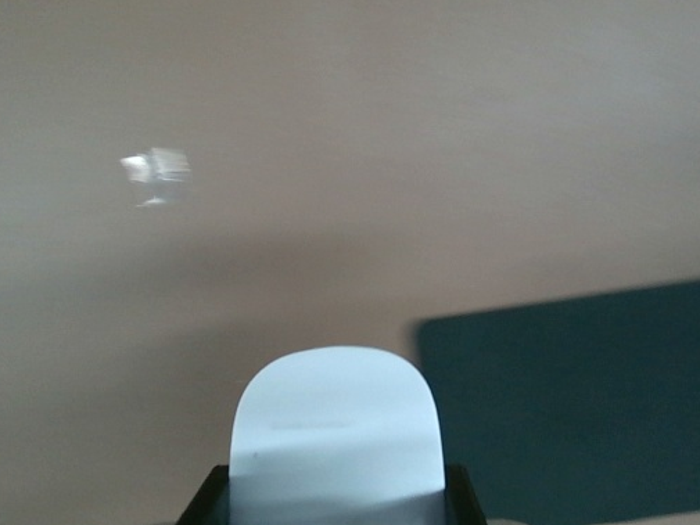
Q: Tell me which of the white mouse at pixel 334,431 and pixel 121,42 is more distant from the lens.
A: Pixel 121,42
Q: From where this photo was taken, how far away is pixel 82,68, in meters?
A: About 0.315 m
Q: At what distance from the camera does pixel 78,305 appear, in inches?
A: About 13.4 in
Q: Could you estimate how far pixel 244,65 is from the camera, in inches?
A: About 12.2 in
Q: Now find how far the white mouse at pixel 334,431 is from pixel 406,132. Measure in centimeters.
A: About 21.1 cm
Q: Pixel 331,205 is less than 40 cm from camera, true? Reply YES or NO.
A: YES
